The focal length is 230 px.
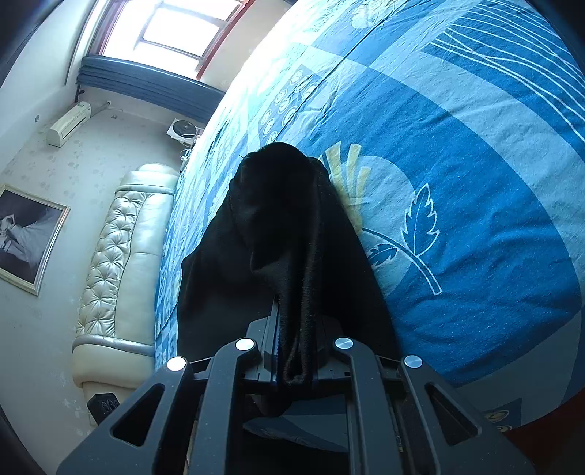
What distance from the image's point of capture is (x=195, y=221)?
2.032 feet

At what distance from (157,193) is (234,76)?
1.959 metres

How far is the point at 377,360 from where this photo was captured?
71 mm

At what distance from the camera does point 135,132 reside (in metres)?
2.064

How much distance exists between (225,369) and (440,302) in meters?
0.095

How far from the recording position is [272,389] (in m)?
0.068

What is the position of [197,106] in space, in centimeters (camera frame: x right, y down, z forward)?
(-129.0, -183.3, 234.6)

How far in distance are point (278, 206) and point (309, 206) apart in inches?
0.74

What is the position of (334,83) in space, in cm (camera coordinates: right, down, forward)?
(4.3, -17.9, 19.9)

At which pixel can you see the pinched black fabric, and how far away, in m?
(288, 233), 0.126 m

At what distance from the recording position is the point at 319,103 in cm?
21.4

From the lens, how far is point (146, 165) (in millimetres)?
1676

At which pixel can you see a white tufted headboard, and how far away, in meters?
(121, 241), 1.224 meters

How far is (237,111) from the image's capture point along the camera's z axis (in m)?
0.611

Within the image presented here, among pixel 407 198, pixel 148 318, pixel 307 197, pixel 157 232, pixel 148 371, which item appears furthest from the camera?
pixel 157 232

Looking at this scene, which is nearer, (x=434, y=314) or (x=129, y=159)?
(x=434, y=314)

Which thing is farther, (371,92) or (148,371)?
(148,371)

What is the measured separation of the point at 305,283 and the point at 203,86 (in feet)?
10.290

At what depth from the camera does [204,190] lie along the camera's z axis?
62.4 centimetres
